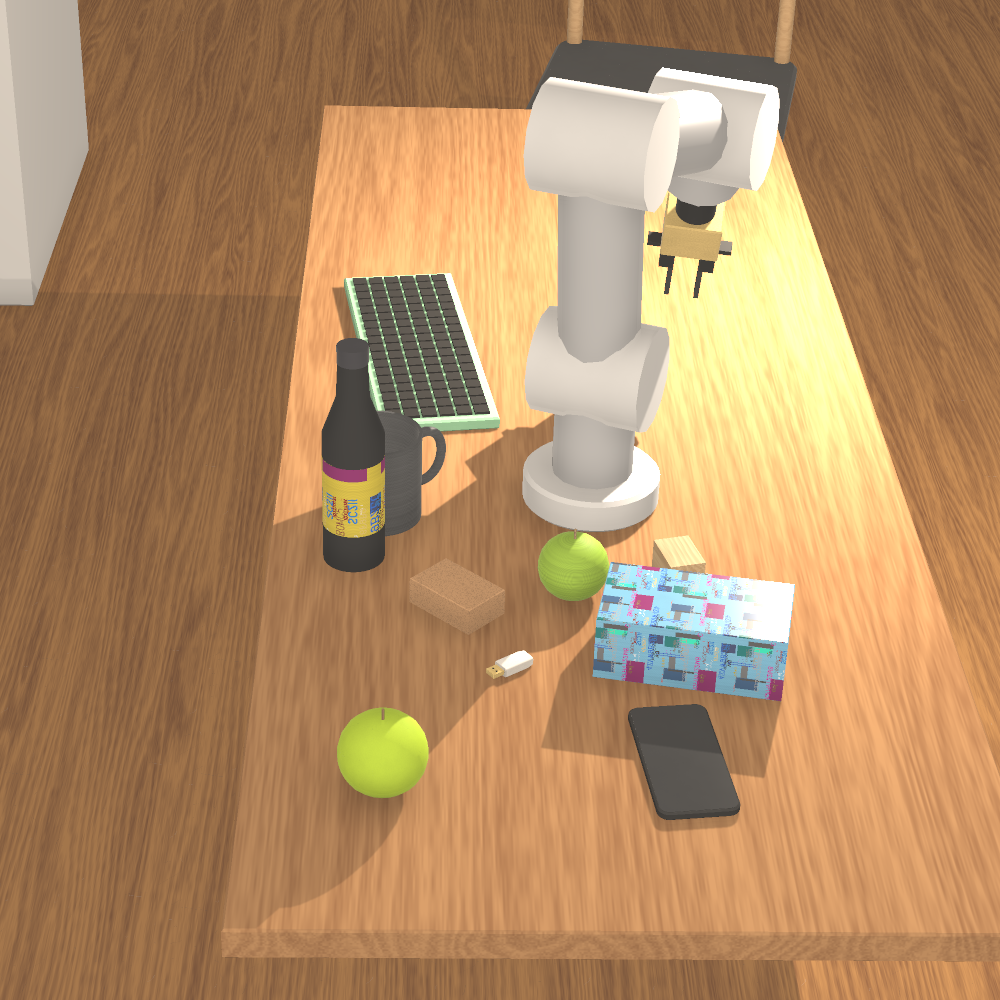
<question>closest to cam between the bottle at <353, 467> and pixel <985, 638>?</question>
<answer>the bottle at <353, 467></answer>
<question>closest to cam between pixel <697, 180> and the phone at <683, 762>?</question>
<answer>the phone at <683, 762></answer>
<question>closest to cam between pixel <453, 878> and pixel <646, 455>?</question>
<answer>pixel <453, 878></answer>
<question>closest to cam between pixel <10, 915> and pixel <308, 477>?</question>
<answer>pixel <308, 477></answer>
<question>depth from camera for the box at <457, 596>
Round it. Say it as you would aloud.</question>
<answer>two hundred one centimetres</answer>
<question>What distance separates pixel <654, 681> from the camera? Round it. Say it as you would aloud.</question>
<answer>one hundred ninety-five centimetres</answer>
